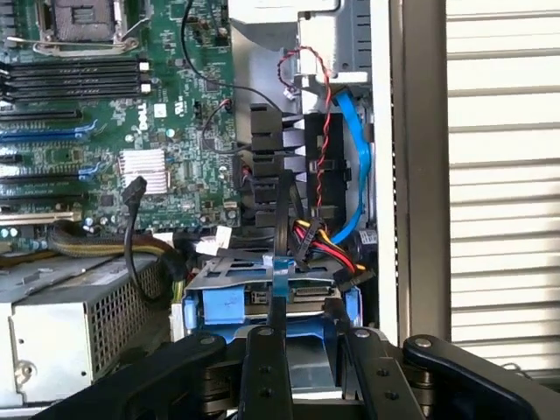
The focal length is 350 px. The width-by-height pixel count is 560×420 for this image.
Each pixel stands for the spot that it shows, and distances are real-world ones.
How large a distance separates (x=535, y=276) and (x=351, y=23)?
344 mm

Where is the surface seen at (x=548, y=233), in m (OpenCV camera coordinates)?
(0.303, 0.022, 0.384)

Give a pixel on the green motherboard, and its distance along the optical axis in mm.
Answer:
[106,131], 350 mm

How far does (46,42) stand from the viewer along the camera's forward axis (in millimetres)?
337

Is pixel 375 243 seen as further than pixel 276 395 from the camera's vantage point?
Yes

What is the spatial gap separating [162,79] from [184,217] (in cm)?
14.2

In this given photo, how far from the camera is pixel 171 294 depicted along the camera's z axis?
341mm

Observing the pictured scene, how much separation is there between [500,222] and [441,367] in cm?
35.5

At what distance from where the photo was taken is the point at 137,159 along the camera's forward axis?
345 mm

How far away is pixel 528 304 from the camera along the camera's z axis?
392mm

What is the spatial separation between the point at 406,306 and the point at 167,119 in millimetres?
283

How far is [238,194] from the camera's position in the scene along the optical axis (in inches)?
14.04

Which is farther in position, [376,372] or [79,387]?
[79,387]

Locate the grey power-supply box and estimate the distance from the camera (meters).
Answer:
(61, 325), 0.212 meters

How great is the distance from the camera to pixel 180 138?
0.352m

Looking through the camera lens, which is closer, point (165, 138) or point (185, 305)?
point (185, 305)

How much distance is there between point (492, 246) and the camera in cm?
38.6

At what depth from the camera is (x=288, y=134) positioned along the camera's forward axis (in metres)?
0.276

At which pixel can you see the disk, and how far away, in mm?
[228,306], 224 mm

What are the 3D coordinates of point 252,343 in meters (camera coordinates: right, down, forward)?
(-0.008, 0.038, 0.102)

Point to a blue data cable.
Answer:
(365, 160)
